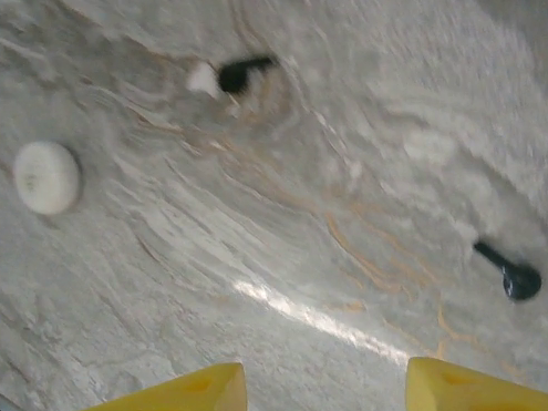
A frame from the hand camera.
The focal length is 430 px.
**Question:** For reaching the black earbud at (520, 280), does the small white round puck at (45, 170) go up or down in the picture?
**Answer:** down

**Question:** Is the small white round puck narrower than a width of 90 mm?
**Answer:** Yep

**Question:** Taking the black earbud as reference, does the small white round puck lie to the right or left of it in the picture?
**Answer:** left

